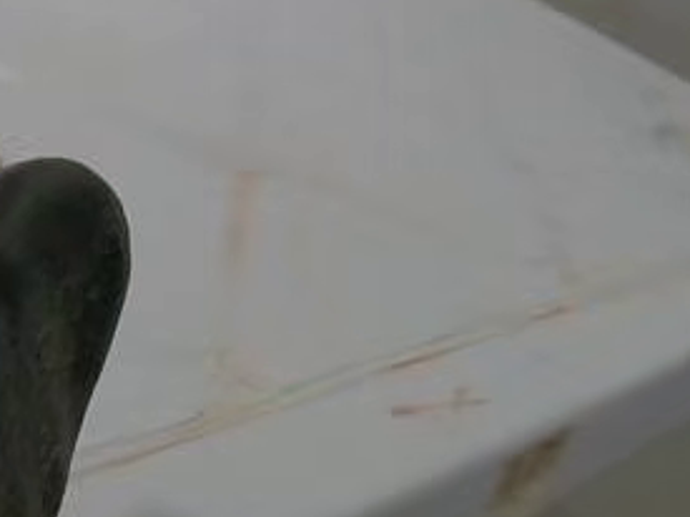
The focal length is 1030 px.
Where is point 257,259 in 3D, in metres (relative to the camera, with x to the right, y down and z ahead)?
(-0.022, 0.000, 0.265)

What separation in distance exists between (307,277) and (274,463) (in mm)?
69

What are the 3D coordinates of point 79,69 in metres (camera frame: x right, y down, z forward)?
(-0.088, -0.063, 0.334)

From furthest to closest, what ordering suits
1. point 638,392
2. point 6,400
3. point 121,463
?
point 638,392
point 121,463
point 6,400

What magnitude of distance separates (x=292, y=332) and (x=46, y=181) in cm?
15.0

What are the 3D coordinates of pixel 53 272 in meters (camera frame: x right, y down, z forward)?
(-0.024, 0.001, 0.084)

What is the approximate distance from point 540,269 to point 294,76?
0.432 ft

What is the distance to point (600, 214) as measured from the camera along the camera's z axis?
349 millimetres

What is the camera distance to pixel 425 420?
227mm

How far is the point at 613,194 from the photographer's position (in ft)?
1.21

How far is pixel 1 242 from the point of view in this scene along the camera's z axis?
80 millimetres

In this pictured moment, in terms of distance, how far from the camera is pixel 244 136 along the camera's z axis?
32.3 centimetres

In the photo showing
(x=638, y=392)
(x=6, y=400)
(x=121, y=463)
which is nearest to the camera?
(x=6, y=400)

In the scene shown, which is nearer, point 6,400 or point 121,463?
point 6,400

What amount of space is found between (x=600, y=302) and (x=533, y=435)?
74mm

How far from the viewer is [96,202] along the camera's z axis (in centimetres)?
10.0

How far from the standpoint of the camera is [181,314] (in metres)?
0.24

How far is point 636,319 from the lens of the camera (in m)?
0.29

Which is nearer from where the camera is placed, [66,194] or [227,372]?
[66,194]

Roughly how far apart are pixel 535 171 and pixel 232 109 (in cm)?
11.3

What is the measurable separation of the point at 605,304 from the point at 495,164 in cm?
8.6

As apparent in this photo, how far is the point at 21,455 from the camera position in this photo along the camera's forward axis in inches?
3.12

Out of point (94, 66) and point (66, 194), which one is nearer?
point (66, 194)
